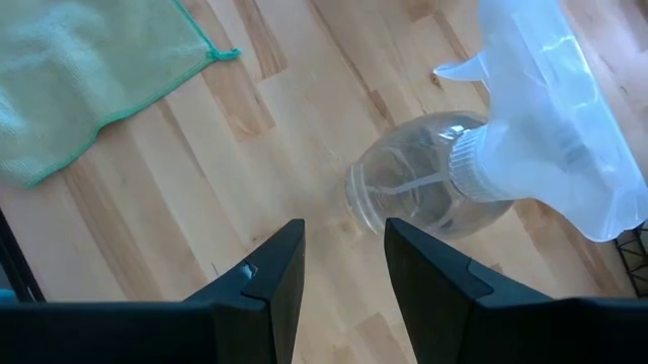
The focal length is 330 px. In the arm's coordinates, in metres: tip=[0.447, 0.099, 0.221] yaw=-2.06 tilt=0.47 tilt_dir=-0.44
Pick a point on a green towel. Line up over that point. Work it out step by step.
Green towel: at (99, 55)
Going straight down, the gripper lands at: (339, 222)
Offset right in the image ≈ -0.240 m
Offset up in the image ≈ 0.164 m
Image right, in the arm's axes = (cos(yaw), sin(yaw)) = (cos(-2.06), sin(-2.06)) = (-0.470, -0.883)
Image up, in the arm's axes = (-sin(yaw), cos(yaw)) = (0.883, -0.470)
Move = offset right * image right + offset up * image up = -0.240 * (-0.470, -0.883) + 0.164 * (0.883, -0.470) = (0.258, 0.135) m
Target = tip + move = (0.447, 0.099) + (0.258, 0.135) = (0.705, 0.234) m
Length of the move = sqrt(0.258^2 + 0.135^2) = 0.291 m
Lined up already (within 0.02 m)? 0.291 >= 0.02, so no
